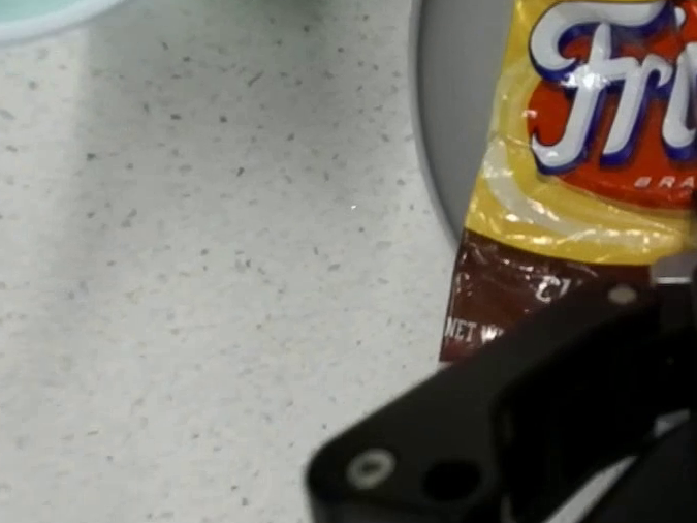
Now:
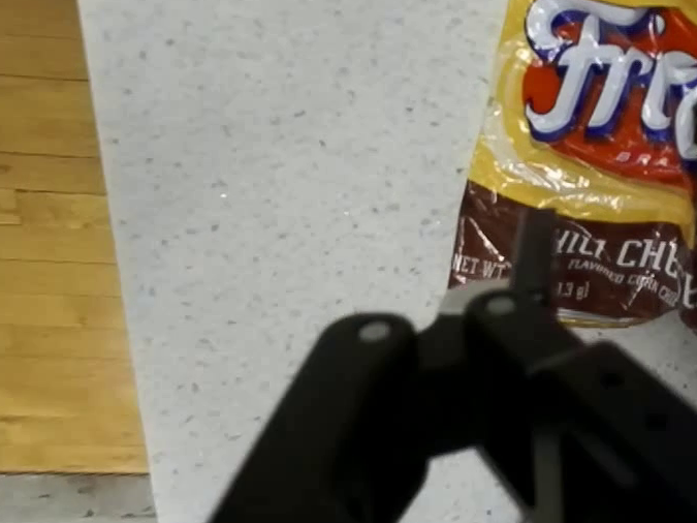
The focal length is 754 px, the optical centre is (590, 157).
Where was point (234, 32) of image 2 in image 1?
[44, 365]
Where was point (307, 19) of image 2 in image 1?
[113, 360]
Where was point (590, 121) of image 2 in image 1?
moved
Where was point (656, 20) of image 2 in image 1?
moved
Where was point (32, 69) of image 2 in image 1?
out of view
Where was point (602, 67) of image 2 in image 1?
moved
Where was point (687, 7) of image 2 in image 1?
moved
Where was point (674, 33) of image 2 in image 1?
moved
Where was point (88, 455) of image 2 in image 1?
out of view
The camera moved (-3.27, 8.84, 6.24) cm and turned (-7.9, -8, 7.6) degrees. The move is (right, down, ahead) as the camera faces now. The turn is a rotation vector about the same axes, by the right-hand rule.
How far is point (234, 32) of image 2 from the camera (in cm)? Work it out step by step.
Match in image 1: (44, 365)
Lens distortion: small
Corrected for the turn = (44, 365) rotated by (7.9, 8, -7.6) degrees = (226, 300)
Disparity in y = 300 − 32 = 268 px
Pixels from centre = 300 − 157 = 143 px
Depth = (focal length × move down − pixels from centre × move ahead) / disparity = (754 × 8.84 − 143 × 6.24) / 268 = (6665.36 − 892.32) / 268 = 5773.04 / 268 = 21.5 cm
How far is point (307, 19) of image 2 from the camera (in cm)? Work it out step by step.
Match in image 1: (113, 360)
Lens distortion: small
Corrected for the turn = (113, 360) rotated by (7.9, 8, -7.6) degrees = (281, 290)
Disparity in y = 290 − 19 = 271 px
Pixels from centre = 290 − 157 = 133 px
Depth = (focal length × move down − pixels from centre × move ahead) / disparity = (754 × 8.84 − 133 × 6.24) / 271 = (6665.36 − 829.92) / 271 = 5835.44 / 271 = 21.5 cm
